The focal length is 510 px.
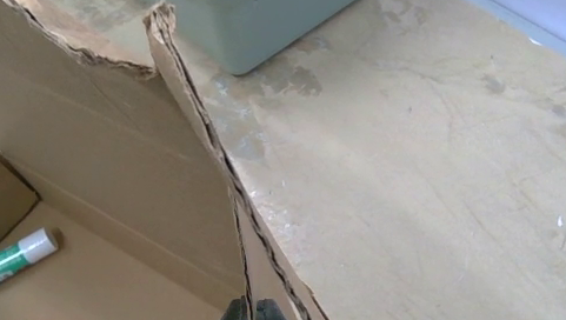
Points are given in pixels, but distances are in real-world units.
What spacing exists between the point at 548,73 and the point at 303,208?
0.827 feet

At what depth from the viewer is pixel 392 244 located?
0.377 meters

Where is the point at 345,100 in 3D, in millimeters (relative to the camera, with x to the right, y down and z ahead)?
(54, -51, 456)

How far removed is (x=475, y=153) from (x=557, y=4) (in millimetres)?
188

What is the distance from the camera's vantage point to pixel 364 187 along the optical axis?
1.328 feet

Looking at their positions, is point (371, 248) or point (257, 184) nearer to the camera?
point (371, 248)

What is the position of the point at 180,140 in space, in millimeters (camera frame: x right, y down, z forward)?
(-31, -6, 154)

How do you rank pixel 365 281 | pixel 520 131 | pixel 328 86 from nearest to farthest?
pixel 365 281
pixel 520 131
pixel 328 86

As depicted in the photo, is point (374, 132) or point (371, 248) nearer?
point (371, 248)

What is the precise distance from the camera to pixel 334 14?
0.518m

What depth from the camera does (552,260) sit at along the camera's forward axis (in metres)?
0.363

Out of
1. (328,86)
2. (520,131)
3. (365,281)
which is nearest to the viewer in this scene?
(365,281)

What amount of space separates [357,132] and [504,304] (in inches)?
6.89

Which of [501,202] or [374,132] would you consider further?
[374,132]

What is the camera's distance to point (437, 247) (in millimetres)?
373

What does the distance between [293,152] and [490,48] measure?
0.210 m

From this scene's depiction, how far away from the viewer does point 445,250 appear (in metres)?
0.372

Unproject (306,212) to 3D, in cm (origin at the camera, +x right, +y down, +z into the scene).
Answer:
(1.8, 4.1, 39.5)

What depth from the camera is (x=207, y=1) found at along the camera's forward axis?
385 mm

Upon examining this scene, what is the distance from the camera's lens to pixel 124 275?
0.370m

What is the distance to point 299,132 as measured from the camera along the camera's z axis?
44.0 cm

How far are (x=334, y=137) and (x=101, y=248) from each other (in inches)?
8.20

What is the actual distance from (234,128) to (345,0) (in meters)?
0.172
